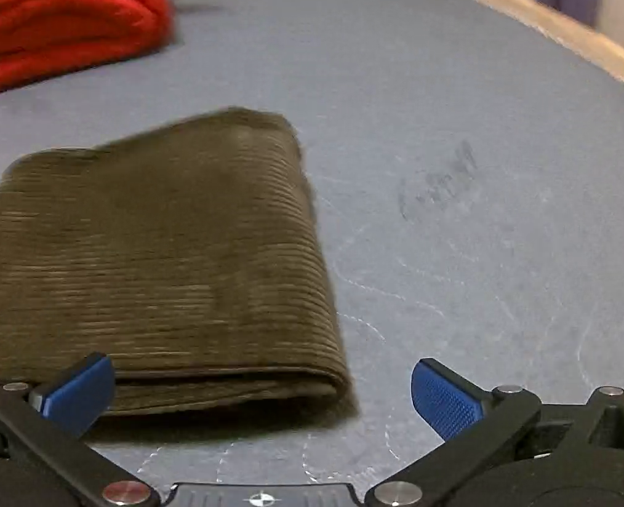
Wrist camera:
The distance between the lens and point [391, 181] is 47.9 cm.
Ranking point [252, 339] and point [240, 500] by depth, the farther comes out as point [252, 339].
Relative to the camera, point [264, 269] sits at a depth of 30.8 cm.
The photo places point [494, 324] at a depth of 34.2 cm.
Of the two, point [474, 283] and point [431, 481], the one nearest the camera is point [431, 481].
